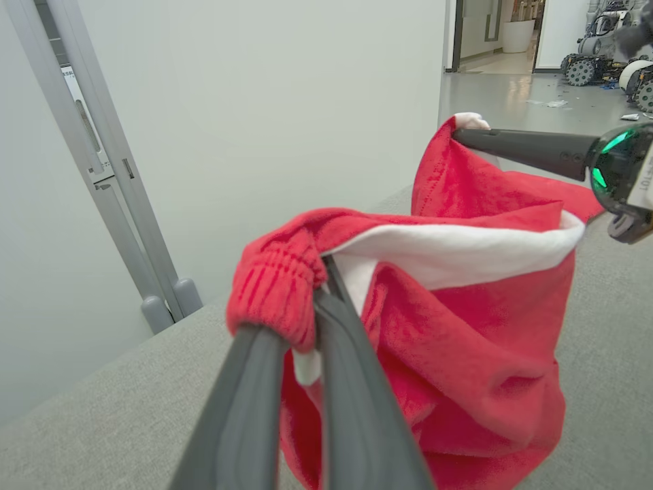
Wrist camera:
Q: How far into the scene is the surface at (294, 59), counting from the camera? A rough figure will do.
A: 670 millimetres
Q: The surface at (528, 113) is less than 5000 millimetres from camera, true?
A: yes
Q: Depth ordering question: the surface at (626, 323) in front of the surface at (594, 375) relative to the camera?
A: no
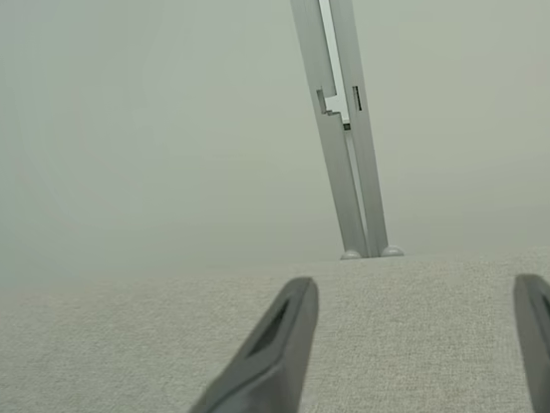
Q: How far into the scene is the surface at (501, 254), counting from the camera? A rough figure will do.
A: 441 millimetres
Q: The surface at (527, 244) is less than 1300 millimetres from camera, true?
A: yes
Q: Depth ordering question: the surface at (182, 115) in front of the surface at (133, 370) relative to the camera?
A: no
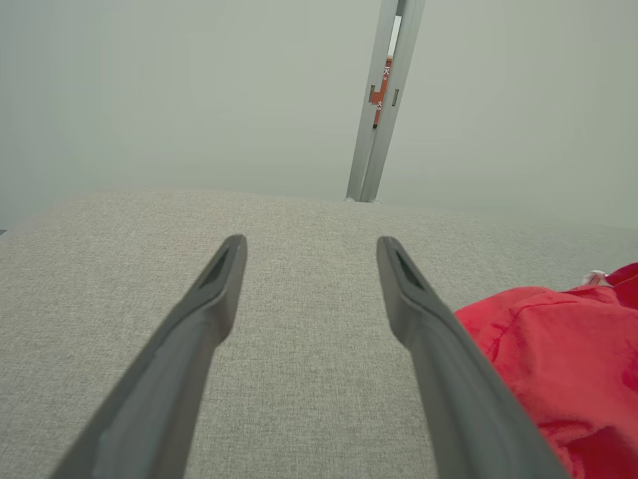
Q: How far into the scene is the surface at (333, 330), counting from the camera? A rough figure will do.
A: 258 millimetres
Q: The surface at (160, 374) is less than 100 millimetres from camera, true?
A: yes
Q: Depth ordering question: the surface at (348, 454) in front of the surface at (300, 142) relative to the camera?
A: yes
